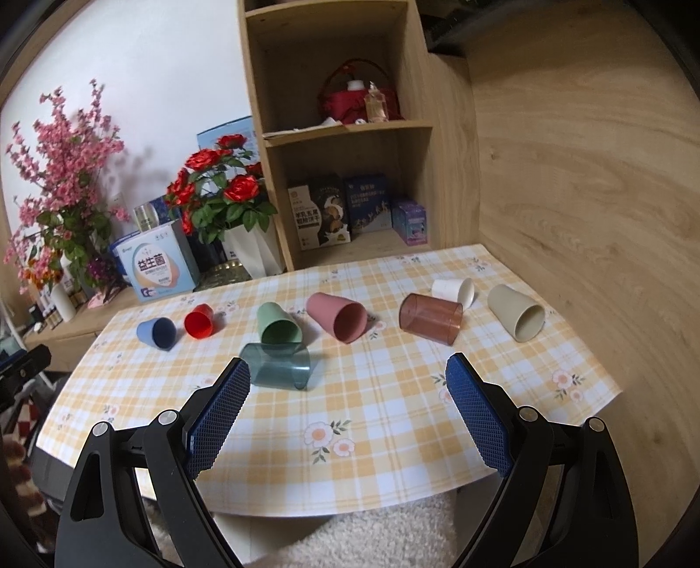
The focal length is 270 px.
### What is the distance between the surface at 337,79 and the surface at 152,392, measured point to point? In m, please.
1.012 m.

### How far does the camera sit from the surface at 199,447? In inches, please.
2.6 in.

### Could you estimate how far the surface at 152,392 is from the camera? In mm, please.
396 mm.

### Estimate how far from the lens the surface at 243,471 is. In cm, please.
27.0 cm.

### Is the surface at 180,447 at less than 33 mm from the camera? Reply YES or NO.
NO.

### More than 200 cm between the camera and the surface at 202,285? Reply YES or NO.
NO.

